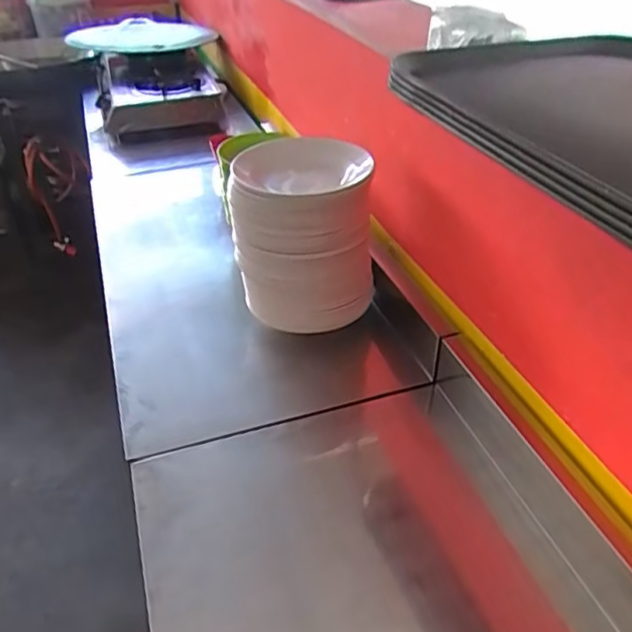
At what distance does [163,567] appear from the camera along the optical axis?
0.72m

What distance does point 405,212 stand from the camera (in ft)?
3.32

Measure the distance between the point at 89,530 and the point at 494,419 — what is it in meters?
1.37

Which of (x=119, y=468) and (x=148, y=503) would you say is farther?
(x=119, y=468)

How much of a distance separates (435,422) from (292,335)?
0.929ft

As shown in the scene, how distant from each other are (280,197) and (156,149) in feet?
4.22

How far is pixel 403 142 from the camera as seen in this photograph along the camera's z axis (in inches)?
37.84

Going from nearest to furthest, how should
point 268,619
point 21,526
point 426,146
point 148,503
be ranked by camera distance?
point 268,619
point 148,503
point 426,146
point 21,526

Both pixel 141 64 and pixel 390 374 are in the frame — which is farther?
pixel 141 64

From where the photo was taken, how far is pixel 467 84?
80.9 centimetres

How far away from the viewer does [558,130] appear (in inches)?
35.30

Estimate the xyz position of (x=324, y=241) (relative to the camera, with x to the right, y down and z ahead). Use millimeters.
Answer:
(14, -116, 956)

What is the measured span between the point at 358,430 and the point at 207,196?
127.3cm

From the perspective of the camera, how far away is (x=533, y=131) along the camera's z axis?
2.910ft

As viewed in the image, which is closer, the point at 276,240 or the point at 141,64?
the point at 276,240

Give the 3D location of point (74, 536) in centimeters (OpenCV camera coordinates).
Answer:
(-71.3, 65.3, 180.2)

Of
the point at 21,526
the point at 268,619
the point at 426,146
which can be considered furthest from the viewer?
the point at 21,526

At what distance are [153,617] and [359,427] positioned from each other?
391 mm

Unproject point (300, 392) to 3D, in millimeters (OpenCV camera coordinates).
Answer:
(-27, 134, 1072)

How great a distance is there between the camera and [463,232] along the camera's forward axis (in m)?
0.92

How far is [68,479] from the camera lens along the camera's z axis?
1.92 meters

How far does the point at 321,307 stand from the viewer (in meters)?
1.04

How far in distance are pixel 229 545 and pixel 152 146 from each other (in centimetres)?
161.1
